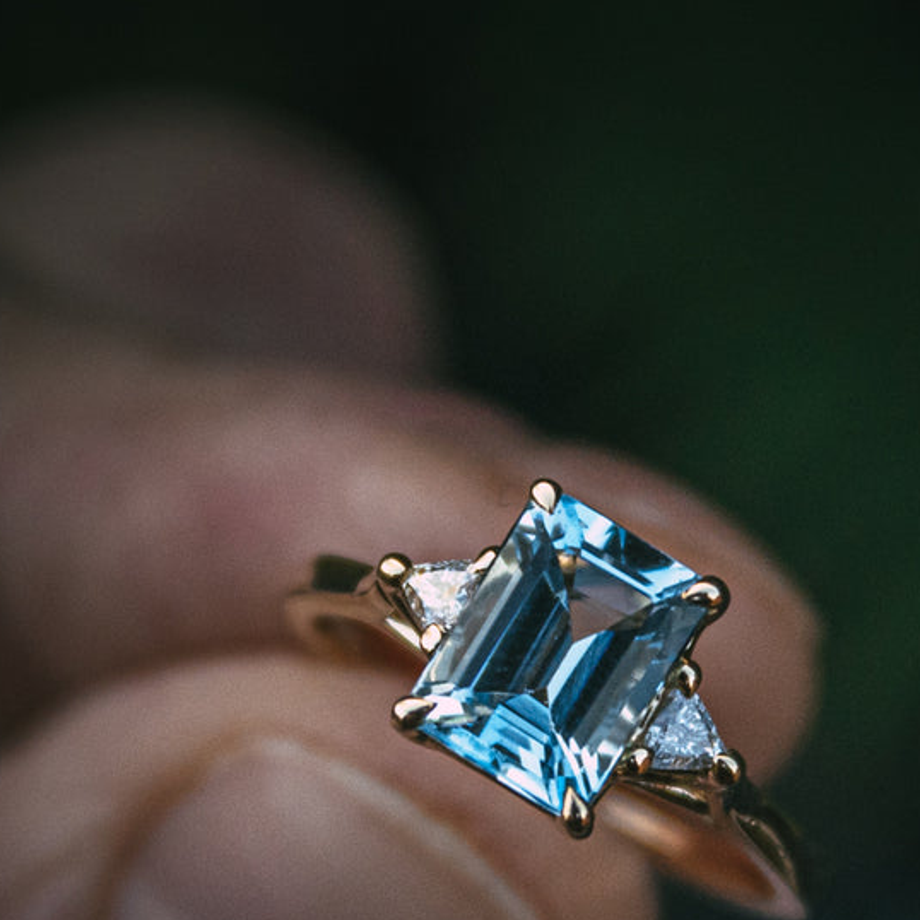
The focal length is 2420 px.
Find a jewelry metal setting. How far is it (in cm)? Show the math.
Location: (575, 686)
Edge pixels: (322, 558), (806, 866)
Apparent size = √((806 - 322)² + (866 - 558)²) = 574 px
True size ≈ 1.9 cm
Depth = focal length × true size / apparent size = 2420 × 1.9 / 574 = 8.0 cm
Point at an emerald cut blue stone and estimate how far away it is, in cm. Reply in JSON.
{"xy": [558, 654], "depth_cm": 7.9}
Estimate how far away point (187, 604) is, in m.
0.10
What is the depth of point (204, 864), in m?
0.09
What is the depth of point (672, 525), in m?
0.09
